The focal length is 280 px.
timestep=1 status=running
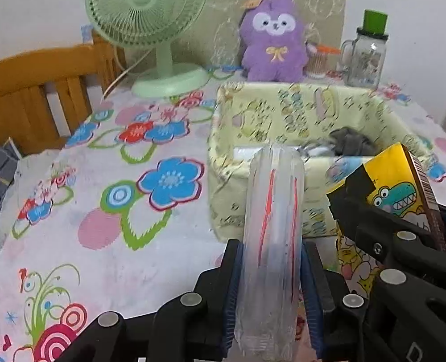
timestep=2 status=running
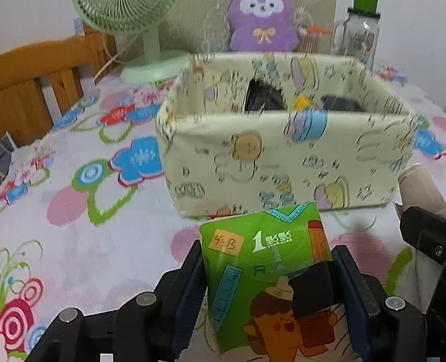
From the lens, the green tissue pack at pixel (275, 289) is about 91 mm away.
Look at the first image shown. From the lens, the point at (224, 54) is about 638 mm away.
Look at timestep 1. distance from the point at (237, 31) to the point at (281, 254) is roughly 629 mm
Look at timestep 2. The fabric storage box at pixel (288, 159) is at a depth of 187 mm.
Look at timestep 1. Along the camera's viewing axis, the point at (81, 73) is 638 mm out.
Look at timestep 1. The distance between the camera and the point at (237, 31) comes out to 598 mm.
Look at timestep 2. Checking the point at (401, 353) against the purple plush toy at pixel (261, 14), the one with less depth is the point at (401, 353).
